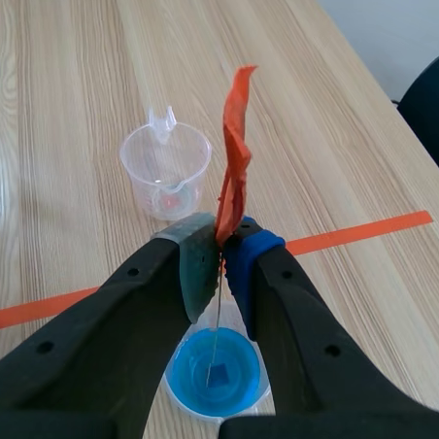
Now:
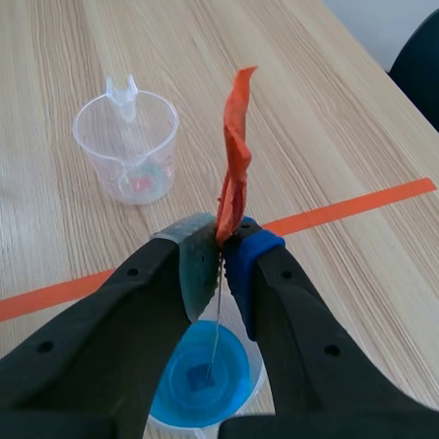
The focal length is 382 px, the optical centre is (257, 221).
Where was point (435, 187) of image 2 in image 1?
[432, 220]
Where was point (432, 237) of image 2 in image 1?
[425, 265]
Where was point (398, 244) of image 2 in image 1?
[394, 269]
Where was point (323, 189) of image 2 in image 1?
[332, 216]
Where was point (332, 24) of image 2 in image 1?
[350, 57]
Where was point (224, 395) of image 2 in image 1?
[238, 392]
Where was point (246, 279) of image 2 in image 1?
on the gripper
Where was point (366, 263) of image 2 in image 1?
[365, 285]
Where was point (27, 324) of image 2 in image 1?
hidden
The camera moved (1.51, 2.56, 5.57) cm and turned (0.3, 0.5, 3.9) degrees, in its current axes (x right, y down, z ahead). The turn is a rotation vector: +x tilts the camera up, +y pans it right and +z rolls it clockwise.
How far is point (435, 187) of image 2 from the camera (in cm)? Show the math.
Match in image 1: (432, 220)
Lens distortion: small
With the camera's turn undone = (432, 220) rotated by (-0.3, -0.5, -3.9) degrees = (428, 210)
Disparity in y = 210 - 187 = 23 px
Pixels from centre = 210 - 221 = -11 px
Depth = (focal length * move down - pixels from centre * move ahead) / disparity = (382 * 2.56 - (-11) * 5.57) / 23 = (977.92 - (-61.27)) / 23 = 1039.19 / 23 = 45.2 cm
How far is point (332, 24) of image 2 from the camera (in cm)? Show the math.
Match in image 1: (350, 57)
Lens distortion: small
With the camera's turn undone = (350, 57) rotated by (-0.3, -0.5, -3.9) degrees = (335, 54)
Disparity in y = 54 - 24 = 30 px
Pixels from centre = 54 - 221 = -167 px
Depth = (focal length * move down - pixels from centre * move ahead) / disparity = (382 * 2.56 - (-167) * 5.57) / 30 = (977.92 - (-930.19)) / 30 = 1908.11 / 30 = 63.6 cm
